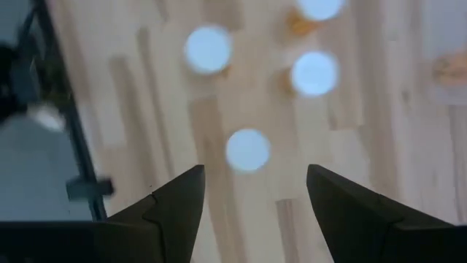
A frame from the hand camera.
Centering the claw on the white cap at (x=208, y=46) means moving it 1 in left and 2 in up.
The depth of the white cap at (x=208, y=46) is 9 in.
